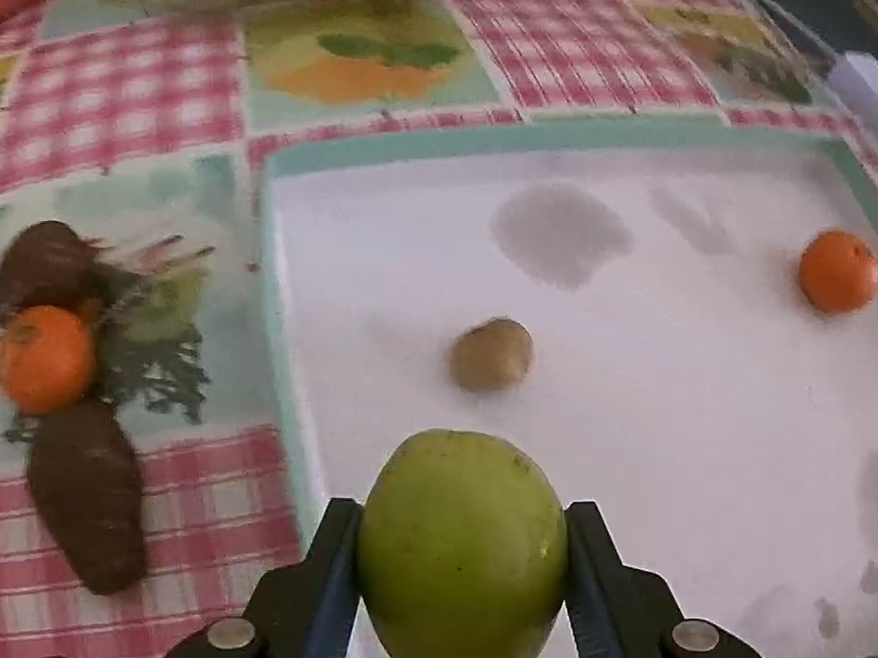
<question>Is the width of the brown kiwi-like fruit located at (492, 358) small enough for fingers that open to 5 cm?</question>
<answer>Yes</answer>
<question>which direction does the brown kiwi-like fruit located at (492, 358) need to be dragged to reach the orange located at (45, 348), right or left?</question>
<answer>Left</answer>
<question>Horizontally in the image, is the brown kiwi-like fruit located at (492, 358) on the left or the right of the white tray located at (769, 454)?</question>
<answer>Left</answer>
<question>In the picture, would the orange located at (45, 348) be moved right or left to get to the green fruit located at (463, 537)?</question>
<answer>Right</answer>
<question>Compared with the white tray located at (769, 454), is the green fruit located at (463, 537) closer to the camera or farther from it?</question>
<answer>Closer</answer>
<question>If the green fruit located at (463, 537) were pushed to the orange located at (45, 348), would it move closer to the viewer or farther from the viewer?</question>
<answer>Farther</answer>
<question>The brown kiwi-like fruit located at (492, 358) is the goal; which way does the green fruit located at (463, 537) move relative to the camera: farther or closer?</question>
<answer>Farther</answer>
